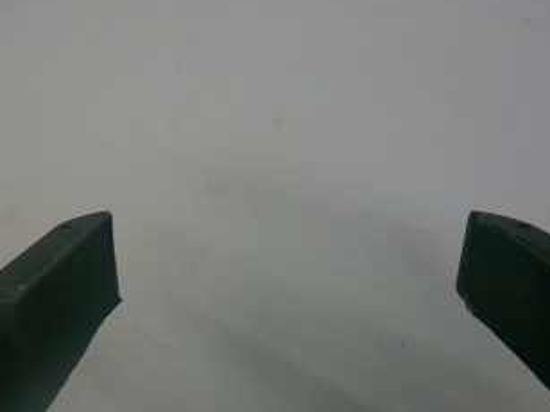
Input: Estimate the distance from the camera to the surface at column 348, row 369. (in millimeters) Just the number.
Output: 124
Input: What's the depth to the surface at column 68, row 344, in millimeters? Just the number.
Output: 72
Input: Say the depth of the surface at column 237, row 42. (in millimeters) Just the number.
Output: 217
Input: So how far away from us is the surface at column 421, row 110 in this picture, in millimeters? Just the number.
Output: 180
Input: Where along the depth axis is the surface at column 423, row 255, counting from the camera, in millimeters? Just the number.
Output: 143
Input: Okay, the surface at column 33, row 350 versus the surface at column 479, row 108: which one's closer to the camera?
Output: surface at column 33, row 350
